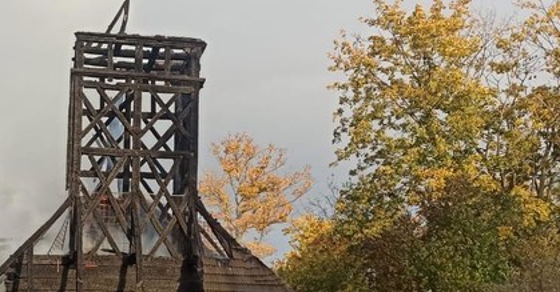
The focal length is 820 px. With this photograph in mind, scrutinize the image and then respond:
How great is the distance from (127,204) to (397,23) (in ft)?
45.7

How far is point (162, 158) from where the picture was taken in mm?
20112

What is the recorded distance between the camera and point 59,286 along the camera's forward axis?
1858cm

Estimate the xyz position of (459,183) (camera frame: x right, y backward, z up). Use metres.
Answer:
(5.00, -24.09, -1.05)

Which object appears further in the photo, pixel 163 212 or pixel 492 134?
pixel 492 134

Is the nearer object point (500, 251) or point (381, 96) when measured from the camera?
point (500, 251)

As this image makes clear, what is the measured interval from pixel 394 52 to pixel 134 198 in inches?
528

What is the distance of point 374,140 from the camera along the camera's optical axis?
2890 centimetres

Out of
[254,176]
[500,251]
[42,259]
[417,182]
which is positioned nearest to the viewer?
[42,259]

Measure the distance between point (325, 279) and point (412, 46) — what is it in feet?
29.3

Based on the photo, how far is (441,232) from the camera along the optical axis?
76.5 feet

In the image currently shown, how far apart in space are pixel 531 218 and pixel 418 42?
6990mm

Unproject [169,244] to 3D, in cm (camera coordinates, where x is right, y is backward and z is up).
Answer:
(-273, -2001, -243)

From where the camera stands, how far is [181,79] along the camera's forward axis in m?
20.4

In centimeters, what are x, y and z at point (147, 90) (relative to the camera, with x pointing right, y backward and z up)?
(-330, -2024, 140)

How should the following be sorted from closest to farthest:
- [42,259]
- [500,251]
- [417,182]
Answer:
[42,259]
[500,251]
[417,182]

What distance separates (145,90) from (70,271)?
482 cm

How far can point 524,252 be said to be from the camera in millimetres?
22059

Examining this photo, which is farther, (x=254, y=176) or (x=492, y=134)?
(x=254, y=176)

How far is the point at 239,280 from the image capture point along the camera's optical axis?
64.9ft

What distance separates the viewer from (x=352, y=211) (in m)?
28.6

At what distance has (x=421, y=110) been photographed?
95.0ft

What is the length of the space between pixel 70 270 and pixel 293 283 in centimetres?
1417
